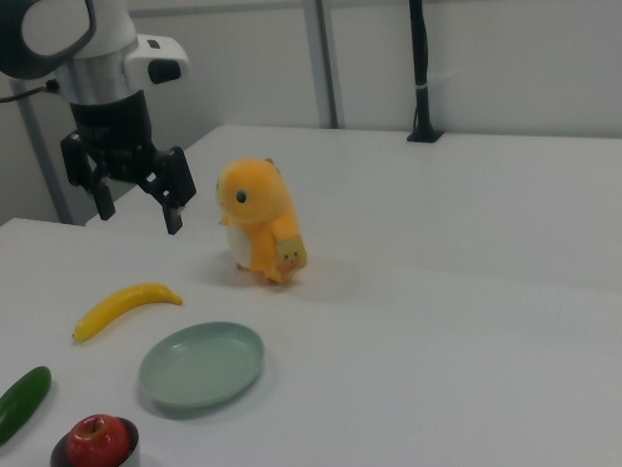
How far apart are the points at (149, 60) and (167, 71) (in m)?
0.02
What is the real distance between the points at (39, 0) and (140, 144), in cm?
19.8
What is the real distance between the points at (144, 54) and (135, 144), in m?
0.09
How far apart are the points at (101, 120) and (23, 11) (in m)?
0.16
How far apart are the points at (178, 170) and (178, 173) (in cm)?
0.6
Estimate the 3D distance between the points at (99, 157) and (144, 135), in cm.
6.8
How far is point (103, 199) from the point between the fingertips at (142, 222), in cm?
5.1
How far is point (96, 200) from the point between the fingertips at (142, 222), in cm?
5.6
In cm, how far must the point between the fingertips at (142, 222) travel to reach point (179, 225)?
5.7
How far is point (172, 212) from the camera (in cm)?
84.2
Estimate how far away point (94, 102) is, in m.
0.74
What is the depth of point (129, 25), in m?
0.73
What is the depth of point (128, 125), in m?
0.77
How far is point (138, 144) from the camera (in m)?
0.79
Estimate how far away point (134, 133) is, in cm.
78.0
